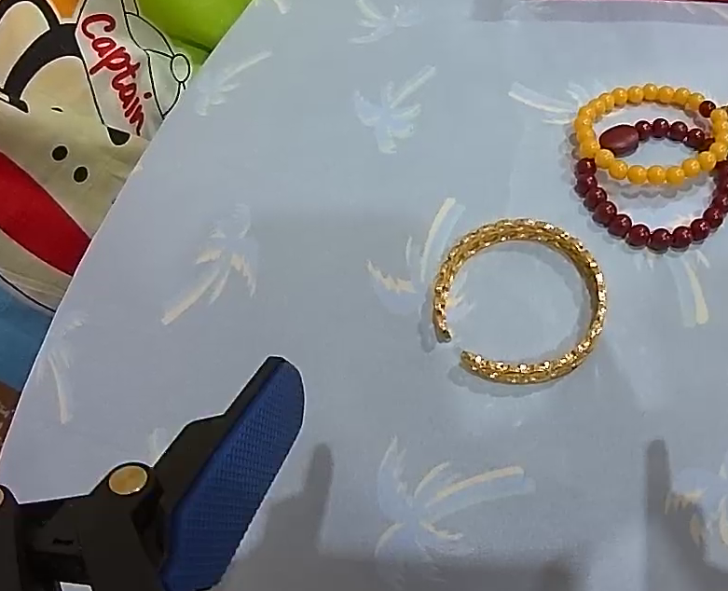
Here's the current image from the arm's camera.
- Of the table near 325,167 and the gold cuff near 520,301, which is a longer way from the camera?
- The table
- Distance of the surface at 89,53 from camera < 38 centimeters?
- Yes
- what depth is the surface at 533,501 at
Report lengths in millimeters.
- About 153 millimeters
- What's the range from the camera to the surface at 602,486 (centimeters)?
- About 14.8 centimeters
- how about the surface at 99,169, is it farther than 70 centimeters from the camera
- No
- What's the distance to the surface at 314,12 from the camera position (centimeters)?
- About 31.1 centimeters
